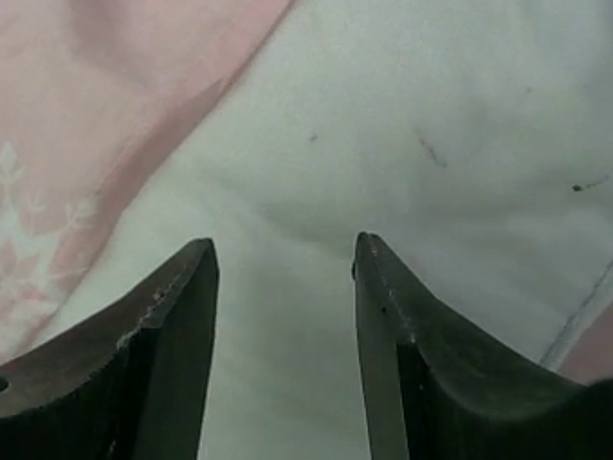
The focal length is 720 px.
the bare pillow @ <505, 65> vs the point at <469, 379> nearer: The point at <469, 379>
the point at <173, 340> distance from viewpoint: 10.6 centimeters
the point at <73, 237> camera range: 18.8 centimeters
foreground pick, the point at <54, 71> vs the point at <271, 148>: The point at <271, 148>
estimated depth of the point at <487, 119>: 15.5 centimeters
